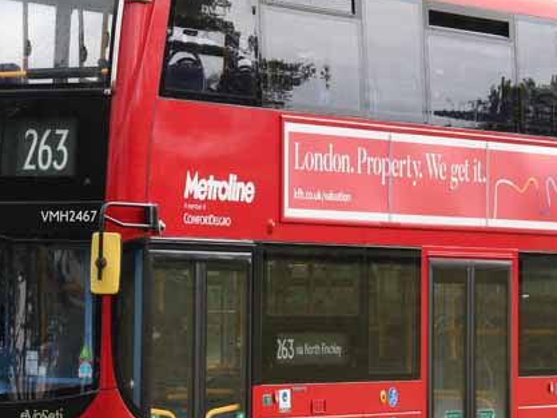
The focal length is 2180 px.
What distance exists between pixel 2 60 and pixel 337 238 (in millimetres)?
3188

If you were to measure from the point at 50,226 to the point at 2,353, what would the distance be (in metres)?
0.89

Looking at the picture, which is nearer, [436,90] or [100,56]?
[100,56]

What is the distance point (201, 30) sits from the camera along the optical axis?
15.0 m

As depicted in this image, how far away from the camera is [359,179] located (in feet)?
54.5

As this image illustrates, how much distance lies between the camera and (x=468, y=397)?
17928mm

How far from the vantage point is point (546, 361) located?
19.0 meters

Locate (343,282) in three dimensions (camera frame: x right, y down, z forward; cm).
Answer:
(50, 56, 1652)

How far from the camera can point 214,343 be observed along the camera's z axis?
1519 cm

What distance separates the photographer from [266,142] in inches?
615

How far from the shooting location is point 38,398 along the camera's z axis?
14.2 m

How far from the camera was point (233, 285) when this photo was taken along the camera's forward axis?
15400 millimetres

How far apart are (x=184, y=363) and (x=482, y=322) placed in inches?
159

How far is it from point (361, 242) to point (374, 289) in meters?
0.40

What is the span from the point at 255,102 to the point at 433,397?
3284mm

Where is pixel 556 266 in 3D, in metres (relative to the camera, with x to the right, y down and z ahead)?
(2.44, 0.50, 19.13)

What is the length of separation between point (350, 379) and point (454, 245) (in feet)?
5.95

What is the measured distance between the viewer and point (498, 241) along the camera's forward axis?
18.3m

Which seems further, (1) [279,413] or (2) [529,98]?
(2) [529,98]

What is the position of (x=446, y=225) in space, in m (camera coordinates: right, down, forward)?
(1.36, 0.13, 17.64)

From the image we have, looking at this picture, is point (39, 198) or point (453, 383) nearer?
point (39, 198)
